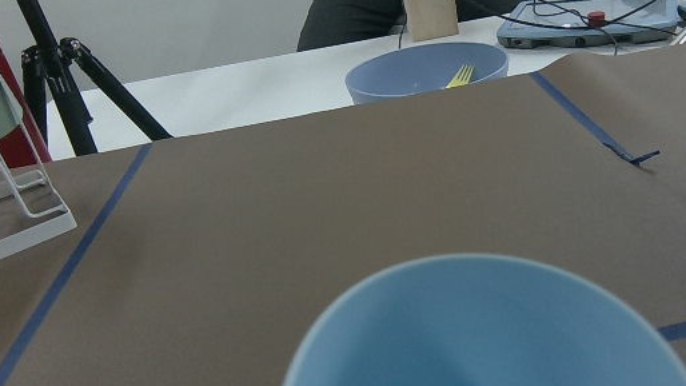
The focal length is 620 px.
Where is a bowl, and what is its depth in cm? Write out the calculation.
Position in the image: (415, 70)
Edge pixels: (346, 83), (504, 53)
Span in pixels = sqrt((504 - 346)**2 + (83 - 53)**2) = 161 px
Physical span ~ 19.5 cm
Distance = focal length * physical span / span in pixels = 620 * 19.5 / 161 = 75.1 cm
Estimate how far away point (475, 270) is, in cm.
17.8
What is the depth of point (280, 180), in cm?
50.6
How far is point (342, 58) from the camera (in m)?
1.176
